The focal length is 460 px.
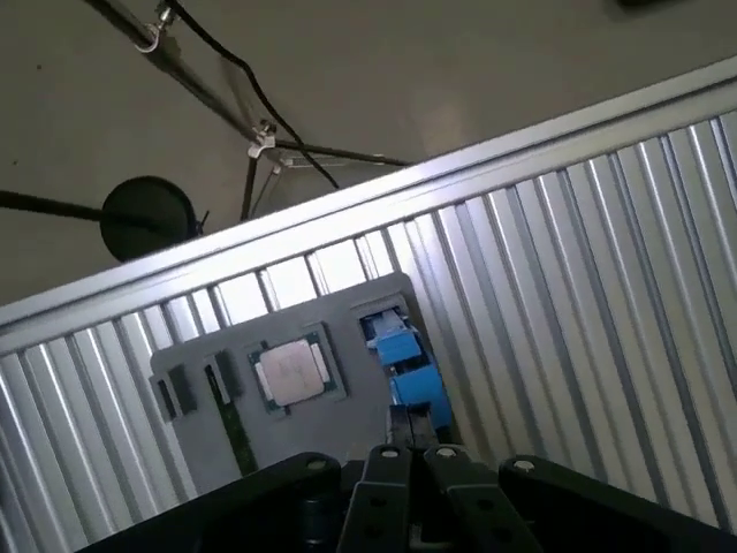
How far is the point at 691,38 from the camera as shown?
43.94 inches

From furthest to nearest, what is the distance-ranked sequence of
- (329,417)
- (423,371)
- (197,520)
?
(329,417) → (423,371) → (197,520)

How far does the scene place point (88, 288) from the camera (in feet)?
1.147

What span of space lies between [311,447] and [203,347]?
11.1 centimetres

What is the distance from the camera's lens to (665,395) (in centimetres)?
34.5

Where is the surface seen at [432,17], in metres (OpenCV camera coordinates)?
(0.161, -0.661, 1.128)

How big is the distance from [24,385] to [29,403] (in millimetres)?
15

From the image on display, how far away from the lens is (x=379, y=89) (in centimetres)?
112.8

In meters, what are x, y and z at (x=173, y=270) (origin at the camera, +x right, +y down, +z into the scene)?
(-0.150, -0.010, 0.350)

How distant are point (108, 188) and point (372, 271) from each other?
3.483ft

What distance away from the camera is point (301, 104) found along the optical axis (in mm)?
1131

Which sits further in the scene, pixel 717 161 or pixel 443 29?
pixel 443 29

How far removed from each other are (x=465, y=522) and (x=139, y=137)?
1.281 meters

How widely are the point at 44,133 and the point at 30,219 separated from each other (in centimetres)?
22.3

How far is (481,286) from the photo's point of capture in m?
0.348

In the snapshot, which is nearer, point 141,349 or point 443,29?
point 141,349

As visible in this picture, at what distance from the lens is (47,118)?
1146 millimetres

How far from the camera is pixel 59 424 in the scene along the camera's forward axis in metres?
0.351

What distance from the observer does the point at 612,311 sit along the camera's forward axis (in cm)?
34.6

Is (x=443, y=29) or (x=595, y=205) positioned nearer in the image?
(x=595, y=205)

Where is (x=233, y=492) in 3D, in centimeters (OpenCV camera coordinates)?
(-2.8, 4.3, 9.3)

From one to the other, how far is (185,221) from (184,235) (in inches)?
1.34

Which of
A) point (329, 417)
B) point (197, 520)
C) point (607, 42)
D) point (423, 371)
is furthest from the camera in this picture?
point (607, 42)
